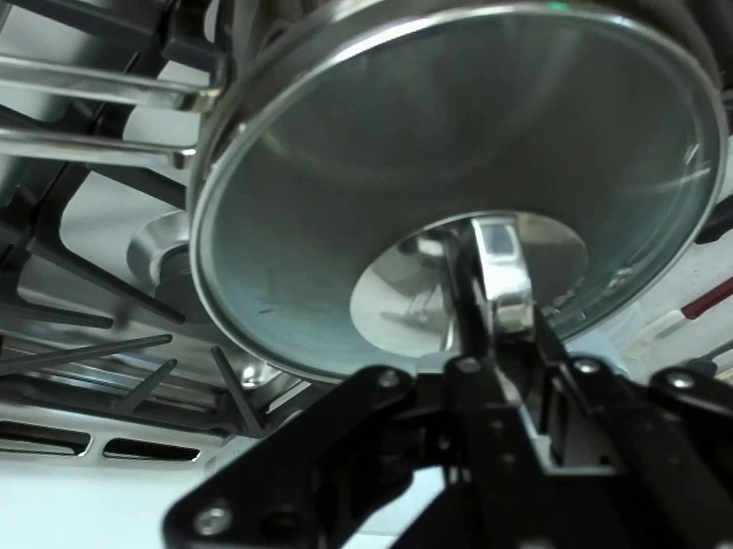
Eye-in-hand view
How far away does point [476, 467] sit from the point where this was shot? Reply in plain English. The camera is separated from point [476, 467] by 8.6 cm.
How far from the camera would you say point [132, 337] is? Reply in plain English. In this image, the depth of point [132, 337] is roughly 45.4 cm.
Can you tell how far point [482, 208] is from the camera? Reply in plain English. In this image, the depth of point [482, 208] is roughly 17.1 cm.
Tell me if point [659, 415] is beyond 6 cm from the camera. yes
